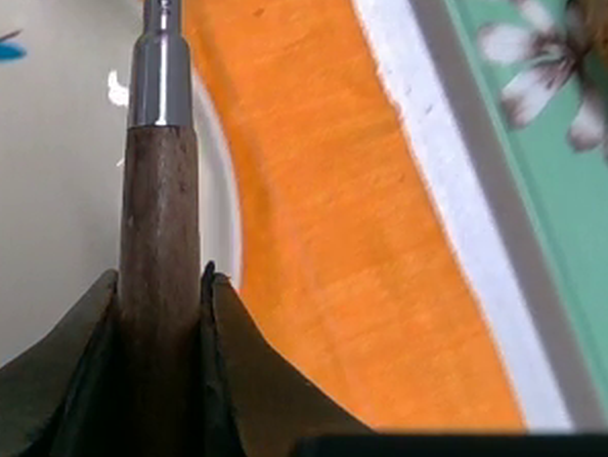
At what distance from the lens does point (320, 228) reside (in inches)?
9.67

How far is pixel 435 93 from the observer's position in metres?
0.26

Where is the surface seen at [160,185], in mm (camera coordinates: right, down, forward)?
(-21, -6, 114)

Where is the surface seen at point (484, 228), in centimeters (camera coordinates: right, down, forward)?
(5.6, 0.0, 26.1)

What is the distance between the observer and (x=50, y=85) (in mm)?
229

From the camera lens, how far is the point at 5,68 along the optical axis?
8.92 inches

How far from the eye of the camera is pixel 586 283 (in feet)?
0.87

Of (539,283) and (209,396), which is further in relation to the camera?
(539,283)

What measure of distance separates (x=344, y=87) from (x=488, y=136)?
4.9cm

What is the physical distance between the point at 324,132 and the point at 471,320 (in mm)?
74

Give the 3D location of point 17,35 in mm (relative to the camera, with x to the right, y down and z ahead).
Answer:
(-85, -57, 227)

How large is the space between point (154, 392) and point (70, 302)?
13.5 centimetres

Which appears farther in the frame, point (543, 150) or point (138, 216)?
point (543, 150)

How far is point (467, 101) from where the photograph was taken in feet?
0.85

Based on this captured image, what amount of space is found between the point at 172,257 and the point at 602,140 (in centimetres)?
19.1

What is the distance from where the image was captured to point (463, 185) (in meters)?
0.26

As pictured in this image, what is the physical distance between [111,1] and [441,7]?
10.2cm

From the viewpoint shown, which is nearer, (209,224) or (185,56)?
(185,56)

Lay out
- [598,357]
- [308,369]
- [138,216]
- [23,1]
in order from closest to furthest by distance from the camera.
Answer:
[138,216], [23,1], [308,369], [598,357]

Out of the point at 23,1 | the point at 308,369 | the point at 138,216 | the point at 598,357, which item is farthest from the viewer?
the point at 598,357

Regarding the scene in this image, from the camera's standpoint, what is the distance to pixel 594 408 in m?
0.27

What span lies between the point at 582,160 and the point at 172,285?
7.38 inches

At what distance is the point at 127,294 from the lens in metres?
0.11
